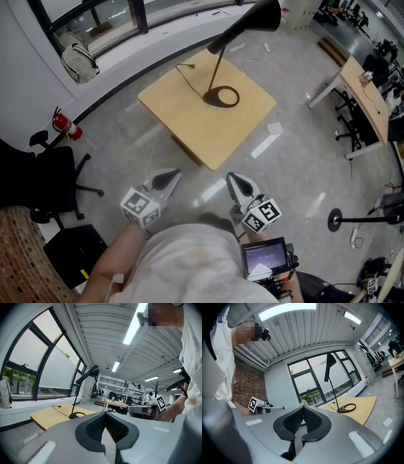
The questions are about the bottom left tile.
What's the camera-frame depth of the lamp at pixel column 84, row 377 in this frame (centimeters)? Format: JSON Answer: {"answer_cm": 53.2}
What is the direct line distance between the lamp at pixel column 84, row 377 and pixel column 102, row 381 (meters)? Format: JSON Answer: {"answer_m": 4.577}
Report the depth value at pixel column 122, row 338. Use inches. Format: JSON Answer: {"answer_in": 54.3}
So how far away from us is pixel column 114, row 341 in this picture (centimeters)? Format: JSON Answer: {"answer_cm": 158.3}
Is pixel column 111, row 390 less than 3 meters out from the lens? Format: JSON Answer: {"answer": false}
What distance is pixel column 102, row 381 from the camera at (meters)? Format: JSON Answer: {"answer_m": 5.096}
